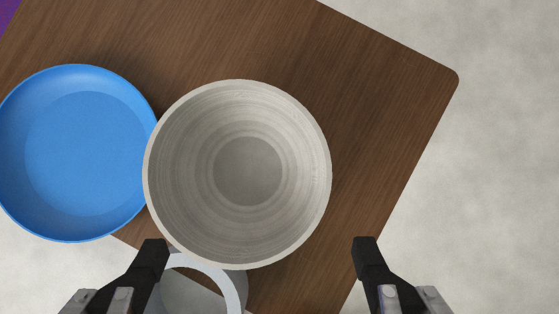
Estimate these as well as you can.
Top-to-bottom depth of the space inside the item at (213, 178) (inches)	2.5
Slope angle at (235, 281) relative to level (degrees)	89
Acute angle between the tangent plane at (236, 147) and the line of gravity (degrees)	90
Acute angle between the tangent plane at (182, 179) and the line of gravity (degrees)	33
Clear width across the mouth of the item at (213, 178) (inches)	5.2
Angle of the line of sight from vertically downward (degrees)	1
